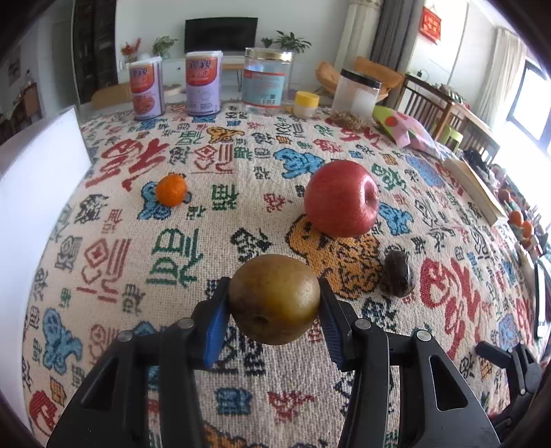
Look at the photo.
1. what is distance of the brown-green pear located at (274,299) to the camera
8.5 cm.
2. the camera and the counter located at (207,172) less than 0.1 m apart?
No.
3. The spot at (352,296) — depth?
15.4 cm.
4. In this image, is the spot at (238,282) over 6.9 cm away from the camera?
Yes.
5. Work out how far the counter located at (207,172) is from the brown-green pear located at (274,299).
18.4 cm.
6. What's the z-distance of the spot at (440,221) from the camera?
23.4 cm.
